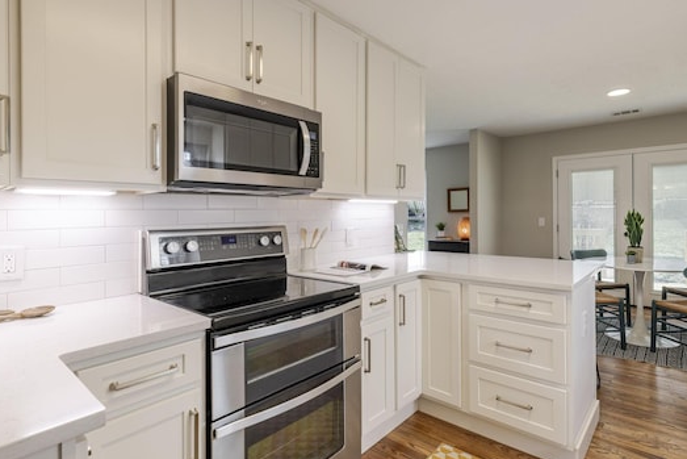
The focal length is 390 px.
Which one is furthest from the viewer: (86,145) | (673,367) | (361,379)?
(673,367)

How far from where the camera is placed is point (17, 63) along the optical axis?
3.97 feet

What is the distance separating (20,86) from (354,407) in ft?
5.73

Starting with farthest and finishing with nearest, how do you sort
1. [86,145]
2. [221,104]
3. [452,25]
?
[452,25]
[221,104]
[86,145]

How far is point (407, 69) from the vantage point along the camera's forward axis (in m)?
2.74

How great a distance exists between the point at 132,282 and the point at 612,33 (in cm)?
308

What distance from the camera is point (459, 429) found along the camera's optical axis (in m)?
2.32

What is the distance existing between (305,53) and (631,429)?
9.15 ft

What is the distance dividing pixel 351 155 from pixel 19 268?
1.56 meters

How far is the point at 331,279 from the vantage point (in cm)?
203

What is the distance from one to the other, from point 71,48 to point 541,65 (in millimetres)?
3012

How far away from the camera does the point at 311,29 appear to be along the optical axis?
2.07 meters

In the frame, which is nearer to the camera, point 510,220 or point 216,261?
point 216,261

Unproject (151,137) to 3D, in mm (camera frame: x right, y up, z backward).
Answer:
(-711, 344, -1485)

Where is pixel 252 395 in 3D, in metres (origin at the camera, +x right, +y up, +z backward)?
(-0.32, -0.59, -1.44)

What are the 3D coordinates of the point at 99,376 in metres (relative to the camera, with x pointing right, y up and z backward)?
(-0.65, -0.39, -1.10)

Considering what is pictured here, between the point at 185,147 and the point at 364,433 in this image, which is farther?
the point at 364,433

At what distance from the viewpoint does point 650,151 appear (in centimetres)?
462

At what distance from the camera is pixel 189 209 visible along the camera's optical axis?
1.89 metres

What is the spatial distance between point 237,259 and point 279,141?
618 millimetres

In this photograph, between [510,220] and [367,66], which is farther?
[510,220]

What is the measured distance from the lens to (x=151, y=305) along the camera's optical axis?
1513 millimetres

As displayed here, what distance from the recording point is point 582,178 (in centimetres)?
519
